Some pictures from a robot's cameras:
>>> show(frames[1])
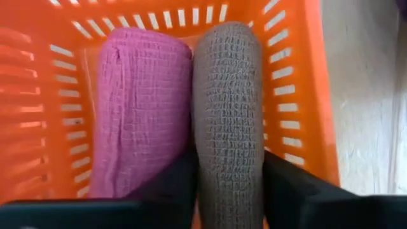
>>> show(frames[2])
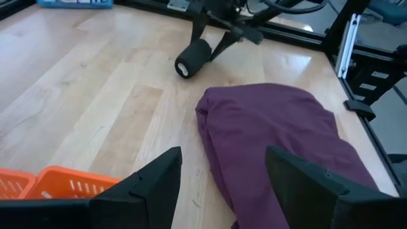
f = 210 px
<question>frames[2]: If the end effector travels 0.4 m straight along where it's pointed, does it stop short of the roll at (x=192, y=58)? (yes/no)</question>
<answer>No</answer>
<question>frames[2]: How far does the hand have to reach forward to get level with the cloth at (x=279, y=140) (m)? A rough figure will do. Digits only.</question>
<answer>0.11</answer>
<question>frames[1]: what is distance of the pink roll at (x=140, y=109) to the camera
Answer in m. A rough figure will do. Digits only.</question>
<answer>0.08</answer>
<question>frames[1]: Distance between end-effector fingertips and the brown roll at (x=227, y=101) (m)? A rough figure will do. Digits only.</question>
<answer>0.04</answer>
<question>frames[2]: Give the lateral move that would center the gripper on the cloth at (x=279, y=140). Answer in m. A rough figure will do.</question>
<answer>right: 0.07</answer>
